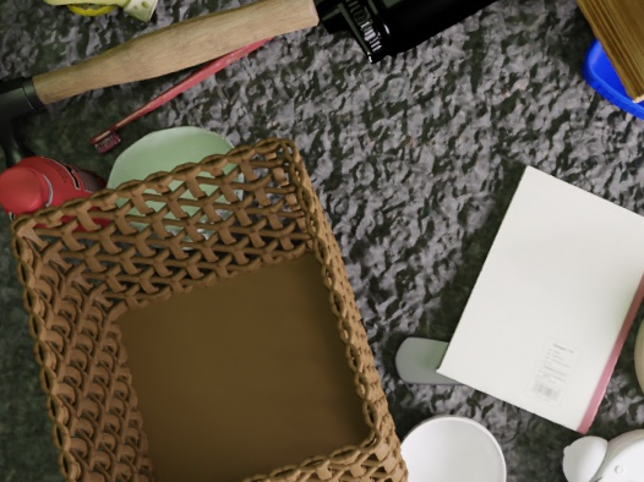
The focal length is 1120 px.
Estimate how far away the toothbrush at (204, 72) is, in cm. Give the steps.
Edge pixels: (95, 148), (260, 41)
Real span across the line of sight ≈ 17.7 cm
Span in pixels = sqrt((260 - 95)^2 + (148 - 41)^2) = 197 px
Distance from the camera = focal length * real span / span in pixels = 1120 * 17.7 / 197 = 100.6 cm
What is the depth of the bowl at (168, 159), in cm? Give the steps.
Edge pixels: (106, 184), (218, 184)
Real span across the line of sight ≈ 9.8 cm
Span in pixels = 218 - 106 = 112 px
Distance from the camera = focal length * real span / span in pixels = 1120 * 9.8 / 112 = 98.0 cm
